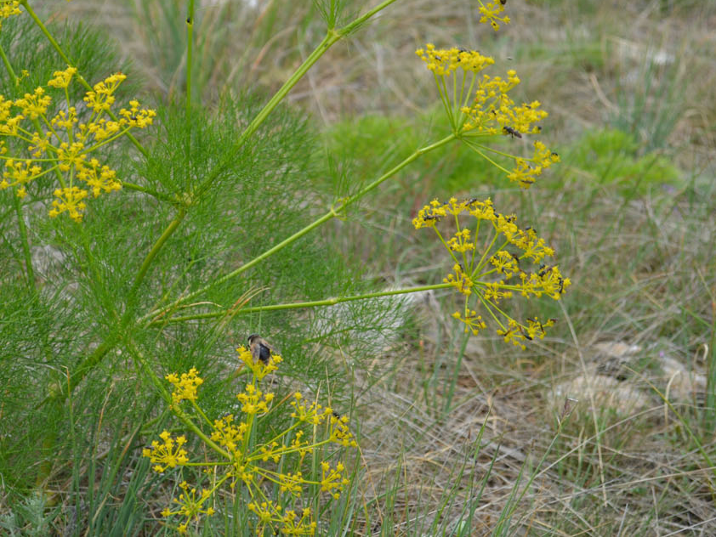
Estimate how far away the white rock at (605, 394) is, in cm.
282.2
